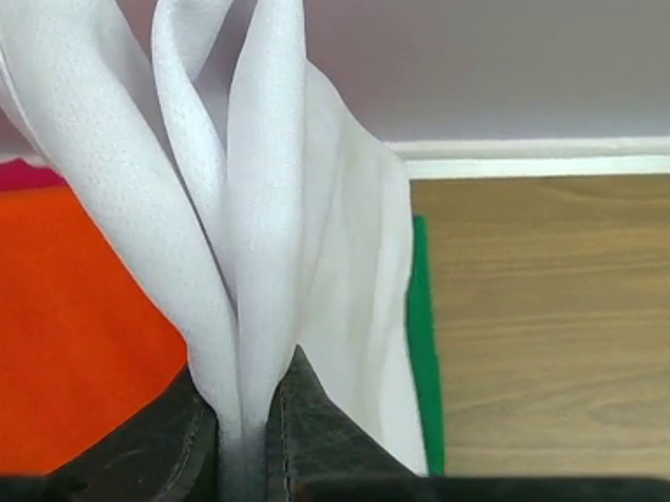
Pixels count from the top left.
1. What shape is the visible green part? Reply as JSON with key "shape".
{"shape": "narrow strip"}
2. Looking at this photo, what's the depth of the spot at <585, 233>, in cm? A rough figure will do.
41cm.
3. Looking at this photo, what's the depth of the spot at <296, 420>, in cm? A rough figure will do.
9cm.
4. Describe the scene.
A dark gripper pinches a piece of white fabric that hangs in folds across the view. Behind it are an orange item on the left and a strip of green, on a brown wood-grain surface. A pale wall with a white trim runs along the back.
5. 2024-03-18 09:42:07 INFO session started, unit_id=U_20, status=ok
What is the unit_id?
U_20
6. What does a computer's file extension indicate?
The file's type or format
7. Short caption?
Gripper holding up white fabric
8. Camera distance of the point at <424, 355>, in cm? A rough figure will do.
32cm.
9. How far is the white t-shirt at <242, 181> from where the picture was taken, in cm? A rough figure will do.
12cm.
